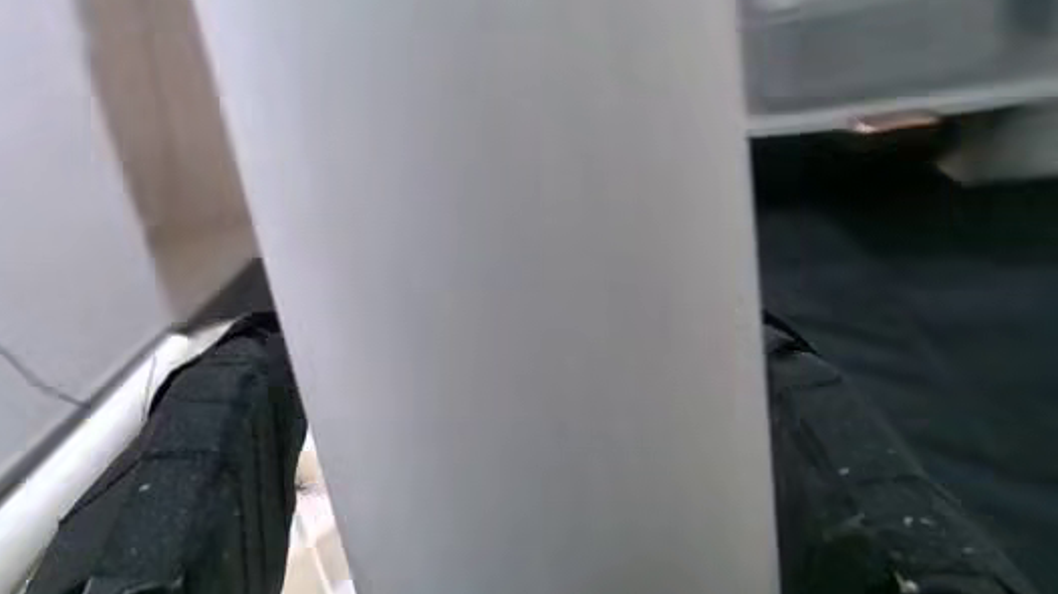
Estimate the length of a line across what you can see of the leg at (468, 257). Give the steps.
Real span ≈ 3.7 cm
Edges: (268, 272), (755, 236)
Apparent span = √((755 − 268)² + (272 − 236)²) = 488 px
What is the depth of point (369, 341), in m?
0.06
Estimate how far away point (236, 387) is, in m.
0.08
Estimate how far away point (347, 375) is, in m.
0.06
